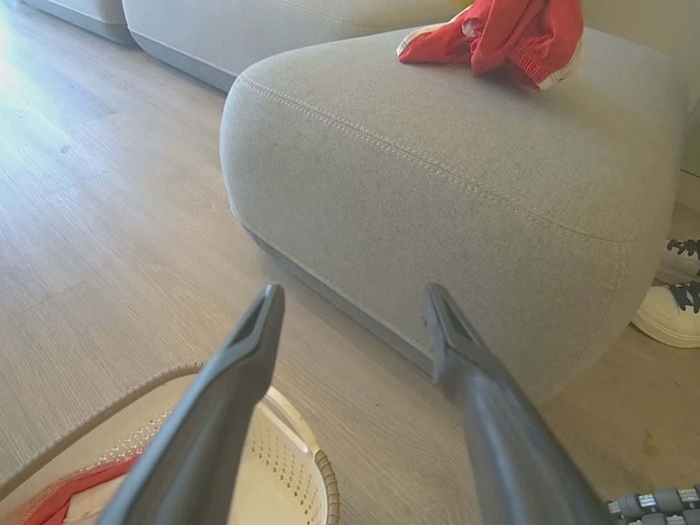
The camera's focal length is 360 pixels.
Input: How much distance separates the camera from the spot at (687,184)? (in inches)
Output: Roughly 46.3 inches.
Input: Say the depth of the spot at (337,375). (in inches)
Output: Somewhere near 21.7 inches.
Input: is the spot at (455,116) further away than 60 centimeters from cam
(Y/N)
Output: N
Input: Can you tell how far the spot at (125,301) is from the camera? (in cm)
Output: I'd say 61.0 centimeters.
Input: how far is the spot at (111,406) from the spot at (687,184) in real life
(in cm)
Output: ~169.0 centimeters
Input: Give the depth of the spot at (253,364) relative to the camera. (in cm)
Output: I'd estimate 8.0 centimeters.
